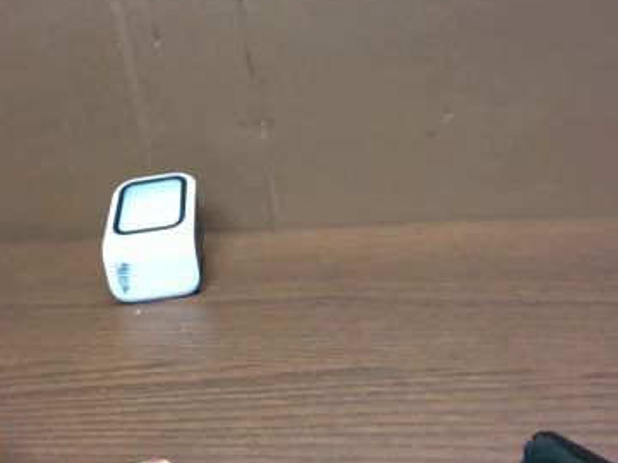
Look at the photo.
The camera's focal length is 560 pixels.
Measured point to point, the scanner near 153,237 and the spot at 524,273 are 0.331 m apart.
The distance from the camera to the spot at 248,198 is 0.643 m.
From where the picture was taken, the scanner near 153,237 is about 0.507 m away.
The brown cardboard wall near 399,66 is at a depth of 0.559 m.
Of the spot at 521,198 and the spot at 95,455, the camera is closer to the spot at 95,455.
The camera is separated from the spot at 158,258 by 0.503 m.
The spot at 524,273 and the spot at 438,237 differ in depth, and the closer of them is the spot at 524,273.
The vector from the spot at 248,198 to the brown cardboard wall near 399,66 has a length of 0.217 m.
